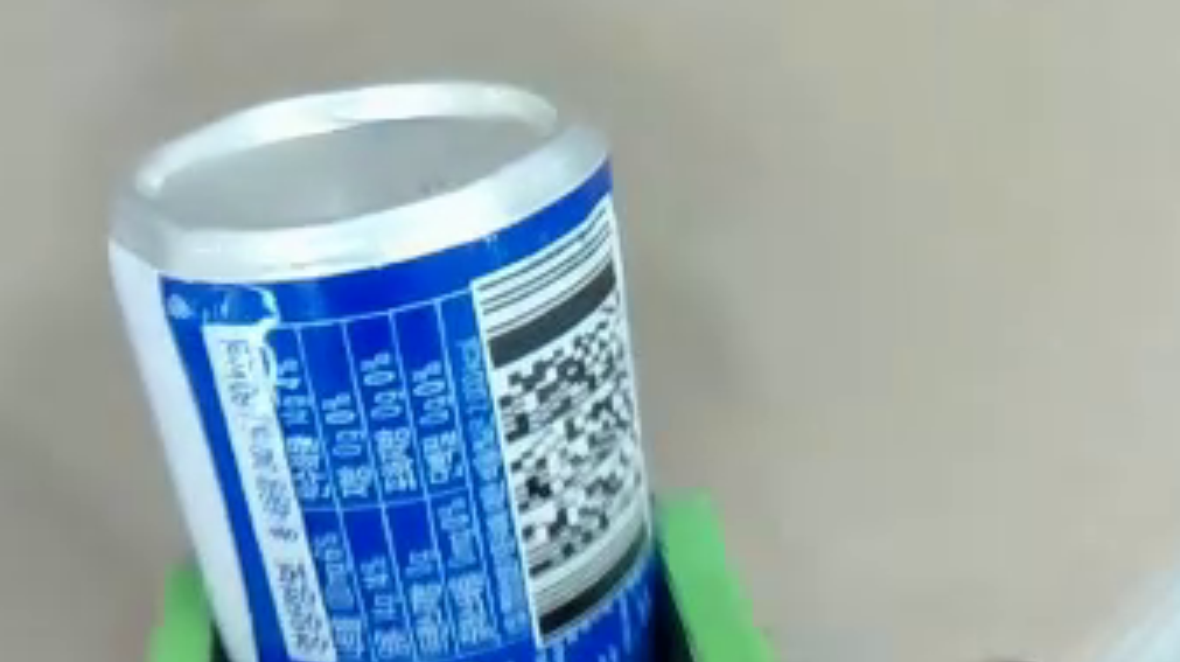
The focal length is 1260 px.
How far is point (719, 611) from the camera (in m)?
0.12
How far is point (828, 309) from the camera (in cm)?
23.0
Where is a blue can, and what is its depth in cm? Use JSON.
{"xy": [369, 281], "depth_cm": 10.2}
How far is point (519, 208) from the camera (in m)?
0.11
